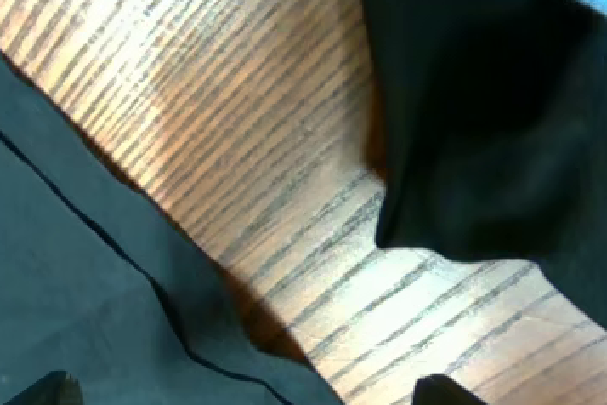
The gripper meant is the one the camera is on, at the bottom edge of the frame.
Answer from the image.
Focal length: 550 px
Question: lateral delta fingertips to the dark cloth seen at (568, 167)
Answer: Centering the tool tip on the dark cloth seen at (568, 167) calls for a sideways translation of 5.7 cm to the right.

Question: Tell me the distance between the camera and the dark cloth seen at (568, 167).
Answer: The dark cloth seen at (568, 167) appears at a camera distance of 9.6 cm.

Question: Figure out if the end effector must move up or down in its own image frame to point at the dark cloth seen at (568, 167).
Answer: For pointing at the dark cloth seen at (568, 167), the required shift in the wrist image is up.

